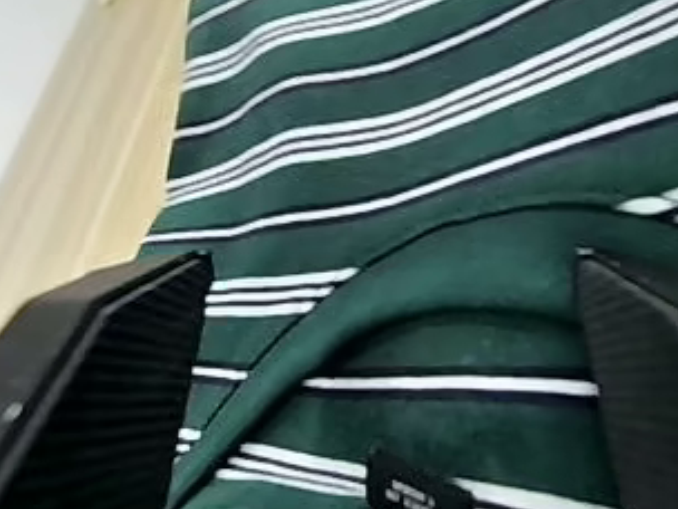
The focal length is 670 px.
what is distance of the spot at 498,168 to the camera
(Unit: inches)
5.2 inches
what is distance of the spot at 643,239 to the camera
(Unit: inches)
4.0 inches
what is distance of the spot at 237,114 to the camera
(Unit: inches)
9.1 inches
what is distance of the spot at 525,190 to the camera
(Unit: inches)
4.8 inches
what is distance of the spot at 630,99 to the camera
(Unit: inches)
4.4 inches
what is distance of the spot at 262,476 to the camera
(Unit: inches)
5.8 inches
